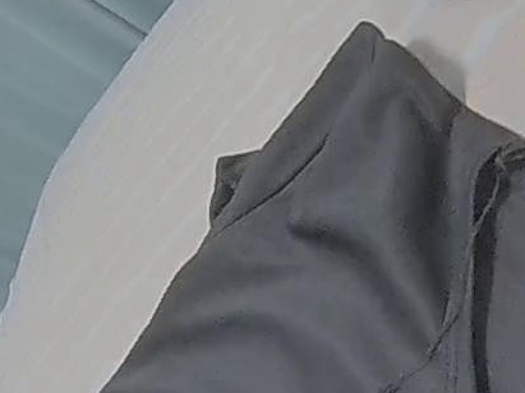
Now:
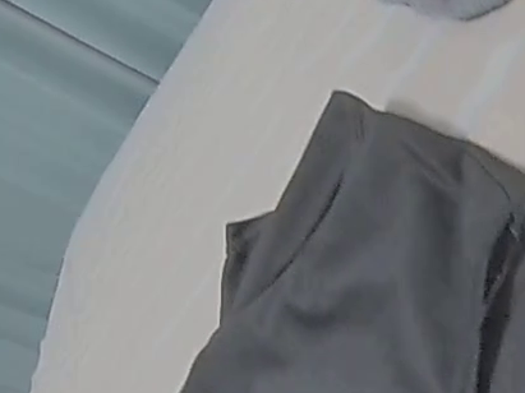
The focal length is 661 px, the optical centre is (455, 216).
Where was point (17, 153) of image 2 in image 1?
[0, 91]
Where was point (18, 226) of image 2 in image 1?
out of view
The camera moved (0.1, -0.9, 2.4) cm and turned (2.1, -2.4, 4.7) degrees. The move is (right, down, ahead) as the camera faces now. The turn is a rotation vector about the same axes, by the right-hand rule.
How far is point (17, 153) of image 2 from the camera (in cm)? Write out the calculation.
In image 1: (0, 91)
Lens distortion: too large to triangulate
Estimated depth ≈ 148.6 cm
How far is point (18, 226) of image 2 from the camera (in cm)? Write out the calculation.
In image 1: out of view, so can't triangulate
Estimated depth ≈ 162.7 cm
